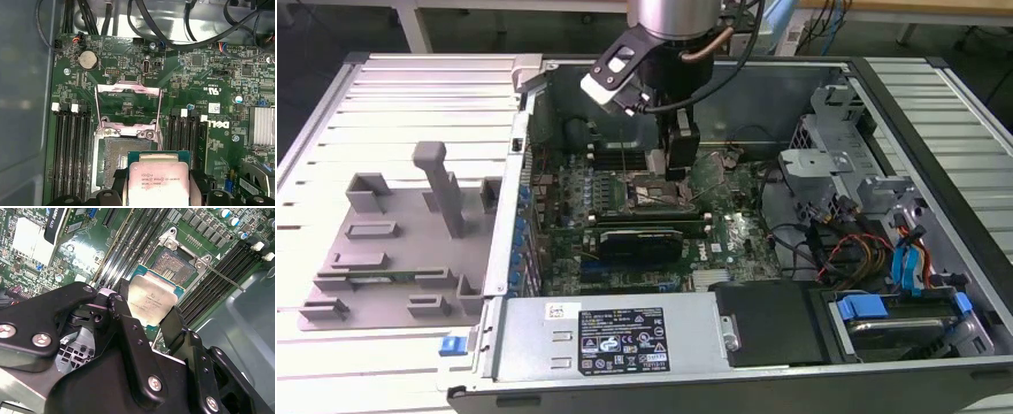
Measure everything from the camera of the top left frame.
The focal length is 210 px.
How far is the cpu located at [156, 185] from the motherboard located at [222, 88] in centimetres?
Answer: Roughly 14.6 cm
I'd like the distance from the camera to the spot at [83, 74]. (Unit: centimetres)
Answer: Roughly 24.4 cm
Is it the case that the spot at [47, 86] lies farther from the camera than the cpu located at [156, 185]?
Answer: Yes
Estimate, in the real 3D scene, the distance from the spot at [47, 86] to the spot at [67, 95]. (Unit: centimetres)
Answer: Roughly 2.3 cm
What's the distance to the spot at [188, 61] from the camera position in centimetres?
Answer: Roughly 24.0 cm
